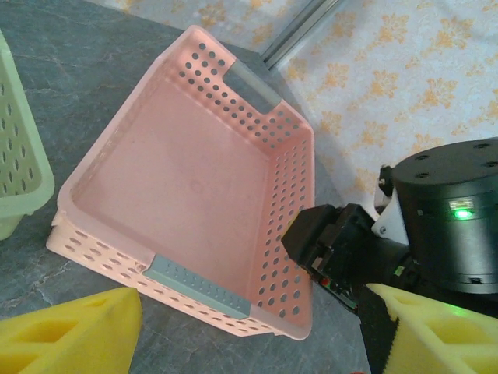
### Getting the pink basket at (179, 206) to the green basket at (26, 177) means moving it which way on screen, right or left?
left

### Relative to the green basket at (26, 177), is the pink basket at (179, 206) farther from or closer to the camera?
farther

### Tell me whether the grey strip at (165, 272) has to head closer to the camera or farther from the camera to reach the pink basket at (179, 206).
farther

### Could you check if the green basket at (26, 177) is to the left or right of the grey strip in this image?
left

### Which direction in the image, down or up, should the grey strip be moved toward the pink basket at (179, 206)?
up

